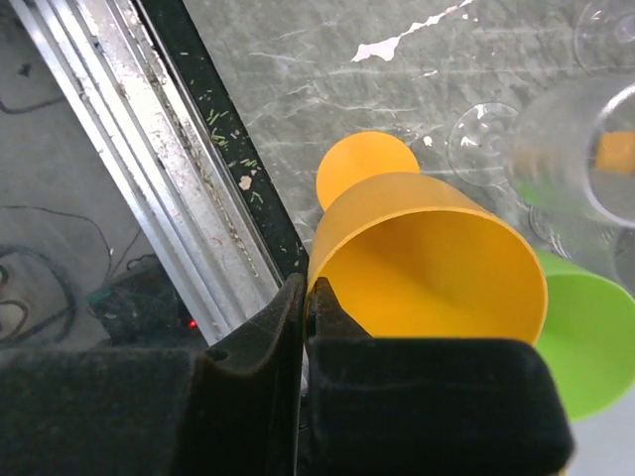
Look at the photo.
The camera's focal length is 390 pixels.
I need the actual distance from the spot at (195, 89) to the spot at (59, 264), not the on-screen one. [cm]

21.1

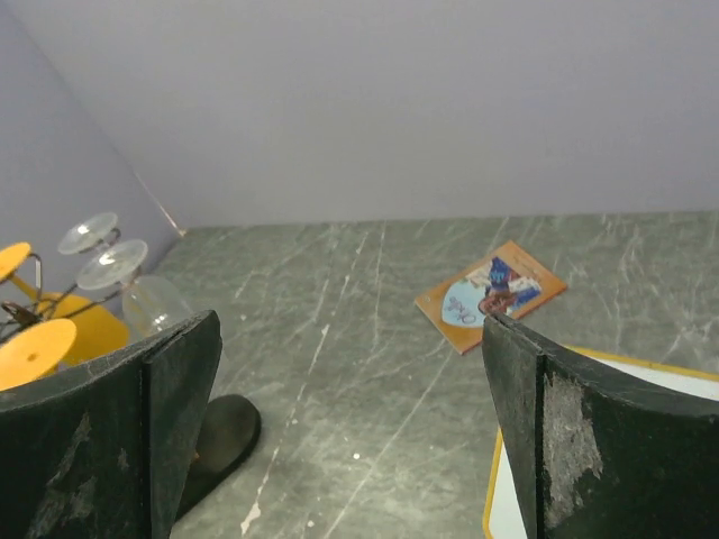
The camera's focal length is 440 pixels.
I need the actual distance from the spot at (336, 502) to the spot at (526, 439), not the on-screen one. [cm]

50.0

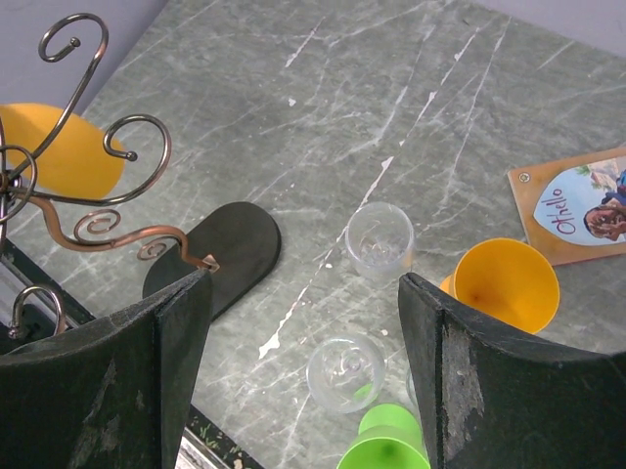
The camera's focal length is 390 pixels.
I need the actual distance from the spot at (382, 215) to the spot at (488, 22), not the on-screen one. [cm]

40.8

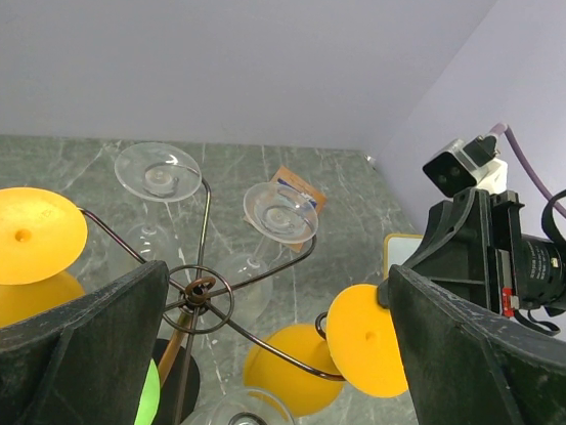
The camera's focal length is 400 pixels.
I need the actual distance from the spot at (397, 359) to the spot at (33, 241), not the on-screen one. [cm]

24.7

